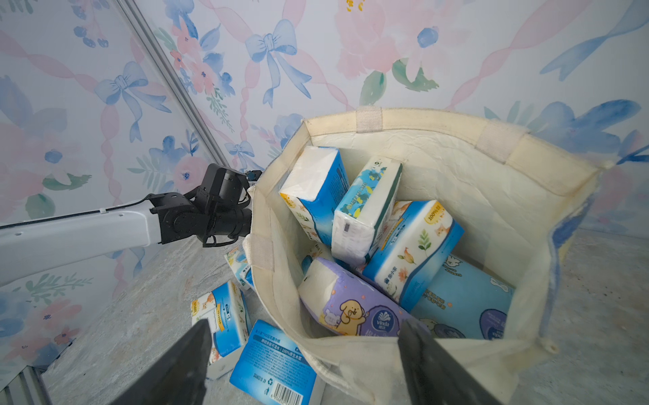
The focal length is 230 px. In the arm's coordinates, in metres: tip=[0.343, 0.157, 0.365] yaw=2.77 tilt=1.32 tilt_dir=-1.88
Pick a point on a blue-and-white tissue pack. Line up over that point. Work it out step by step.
Blue-and-white tissue pack: at (316, 184)
Spot straight below the gripper: below the image
Offset right in the image ~ -0.017 m
Offset up in the image ~ 0.214 m
Image right, in the arm's axes = (cos(yaw), sin(yaw)) = (cos(2.77), sin(2.77)) = (-0.932, 0.363)
Image up, in the arm's axes = (-sin(yaw), cos(yaw)) = (-0.363, -0.932)
Move = offset right * image right + offset up * image up = -0.017 * (-0.932, 0.363) + 0.214 * (-0.363, -0.932) = (-0.062, -0.206) m
Target = tip + move = (0.343, 0.157) + (-0.062, -0.206) = (0.281, -0.049) m
Length of the move = sqrt((-0.062)**2 + (-0.206)**2) = 0.215 m
Already lined up (within 0.02 m)? 0.215 >= 0.02, so no
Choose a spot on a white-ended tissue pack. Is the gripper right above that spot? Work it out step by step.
White-ended tissue pack: at (363, 210)
Spot straight below the gripper: below the image
Offset right in the image ~ 0.039 m
Offset up in the image ~ 0.175 m
Image right, in the arm's axes = (cos(yaw), sin(yaw)) = (cos(2.77), sin(2.77)) = (-0.932, 0.363)
Image up, in the arm's axes = (-sin(yaw), cos(yaw)) = (-0.363, -0.932)
Move = offset right * image right + offset up * image up = 0.039 * (-0.932, 0.363) + 0.175 * (-0.363, -0.932) = (-0.100, -0.149) m
Target = tip + move = (0.343, 0.157) + (-0.100, -0.149) = (0.243, 0.008) m
Length of the move = sqrt((-0.100)**2 + (-0.149)**2) = 0.179 m
Lined up (within 0.02 m)? 0.179 >= 0.02, so no
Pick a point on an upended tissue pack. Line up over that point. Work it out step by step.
Upended tissue pack: at (273, 374)
Spot straight below the gripper: below the image
Offset right in the image ~ -0.134 m
Offset up in the image ~ 0.060 m
Image right, in the arm's axes = (cos(yaw), sin(yaw)) = (cos(2.77), sin(2.77)) = (-0.932, 0.363)
Image up, in the arm's axes = (-sin(yaw), cos(yaw)) = (-0.363, -0.932)
Move = offset right * image right + offset up * image up = -0.134 * (-0.932, 0.363) + 0.060 * (-0.363, -0.932) = (0.103, -0.105) m
Target = tip + move = (0.343, 0.157) + (0.103, -0.105) = (0.446, 0.052) m
Length of the move = sqrt(0.103**2 + (-0.105)**2) = 0.147 m
Already lined up (within 0.02 m)? 0.147 >= 0.02, so no
